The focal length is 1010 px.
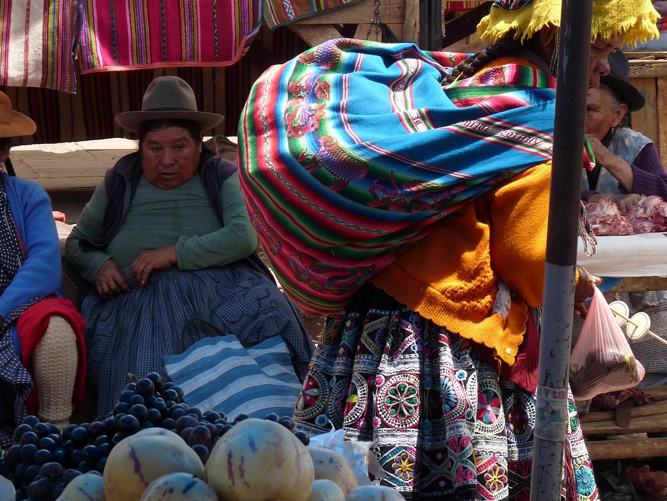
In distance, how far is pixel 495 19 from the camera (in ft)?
8.24

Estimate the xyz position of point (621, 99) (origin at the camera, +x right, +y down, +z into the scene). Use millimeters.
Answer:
(1105, -578, 3893)

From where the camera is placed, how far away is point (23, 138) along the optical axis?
640 centimetres

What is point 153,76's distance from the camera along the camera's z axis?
629 cm

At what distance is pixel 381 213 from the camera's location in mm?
2345

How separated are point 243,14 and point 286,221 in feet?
10.0

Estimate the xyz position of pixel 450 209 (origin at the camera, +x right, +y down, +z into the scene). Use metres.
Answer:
(0.27, -0.10, 2.36)

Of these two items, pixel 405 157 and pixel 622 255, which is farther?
pixel 622 255

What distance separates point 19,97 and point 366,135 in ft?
14.2

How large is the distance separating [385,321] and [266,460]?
4.30 feet

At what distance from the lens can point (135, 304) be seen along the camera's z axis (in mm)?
3972

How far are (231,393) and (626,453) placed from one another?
1.43 metres

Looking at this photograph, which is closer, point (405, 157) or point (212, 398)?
point (405, 157)

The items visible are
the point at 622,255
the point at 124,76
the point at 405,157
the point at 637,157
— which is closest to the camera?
the point at 405,157

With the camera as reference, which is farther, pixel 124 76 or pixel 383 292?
pixel 124 76

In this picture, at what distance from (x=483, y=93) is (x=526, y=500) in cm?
99

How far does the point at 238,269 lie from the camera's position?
13.6 feet

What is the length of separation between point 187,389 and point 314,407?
1168 mm

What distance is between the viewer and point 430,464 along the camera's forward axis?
2423 mm

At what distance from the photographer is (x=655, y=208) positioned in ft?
12.0

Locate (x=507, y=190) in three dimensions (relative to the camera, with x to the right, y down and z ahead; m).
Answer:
(0.40, -0.14, 2.34)

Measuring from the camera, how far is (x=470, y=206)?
94.6 inches

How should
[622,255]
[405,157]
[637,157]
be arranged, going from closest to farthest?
[405,157] → [622,255] → [637,157]
